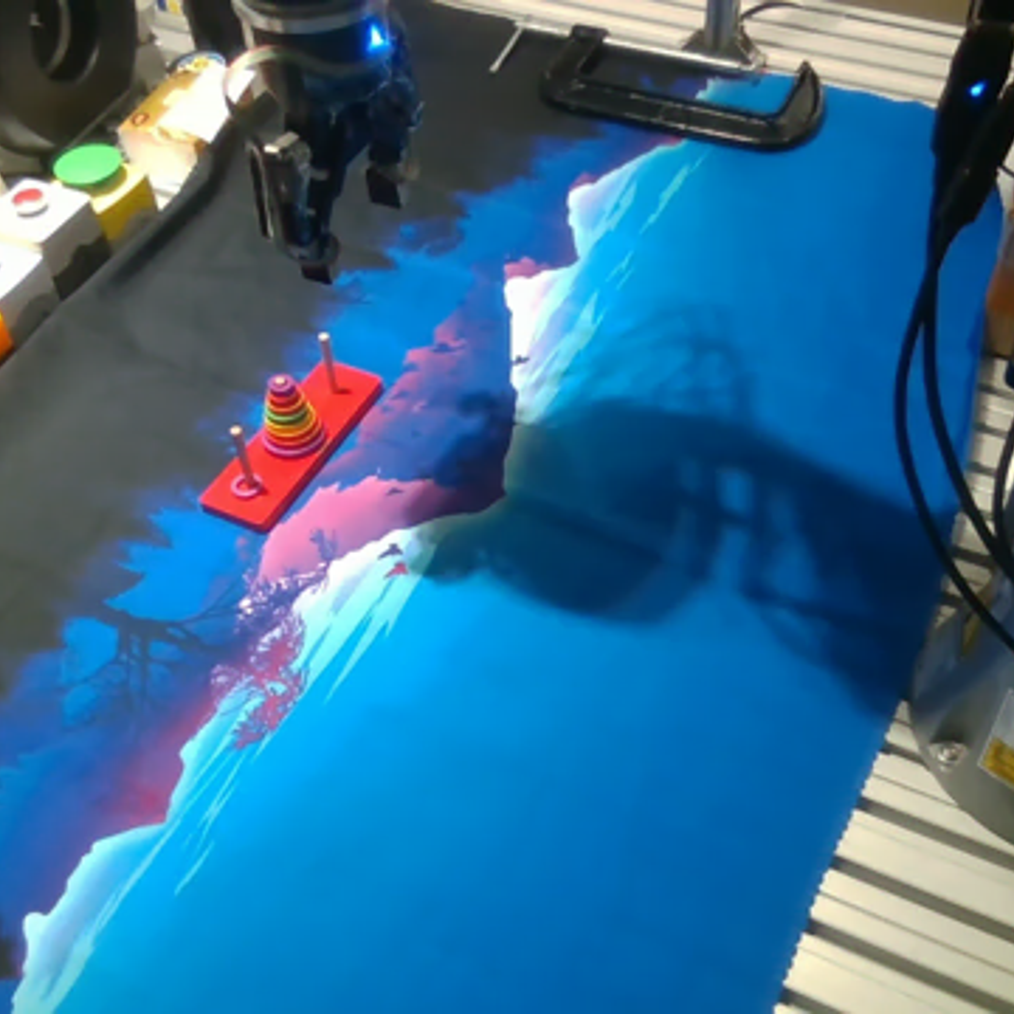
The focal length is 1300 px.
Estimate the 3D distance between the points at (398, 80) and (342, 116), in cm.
6.3
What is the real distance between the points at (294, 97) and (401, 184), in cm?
13.5
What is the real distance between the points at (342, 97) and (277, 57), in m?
0.041
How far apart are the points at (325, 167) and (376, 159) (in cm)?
8.2
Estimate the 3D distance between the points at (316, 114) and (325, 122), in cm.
0.9
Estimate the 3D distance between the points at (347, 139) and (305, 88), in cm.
4.7
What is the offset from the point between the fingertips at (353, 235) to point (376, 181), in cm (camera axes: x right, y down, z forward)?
1.3, -3.9, 1.7
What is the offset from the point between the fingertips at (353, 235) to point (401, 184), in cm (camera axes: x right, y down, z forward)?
3.0, -3.6, 1.1
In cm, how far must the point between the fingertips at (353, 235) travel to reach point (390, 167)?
5.1
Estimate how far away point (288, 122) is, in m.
0.747
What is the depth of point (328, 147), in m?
0.765
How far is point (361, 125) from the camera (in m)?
0.790
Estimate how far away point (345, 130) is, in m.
0.761
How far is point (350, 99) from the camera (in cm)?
73.5
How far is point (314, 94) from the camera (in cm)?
72.9
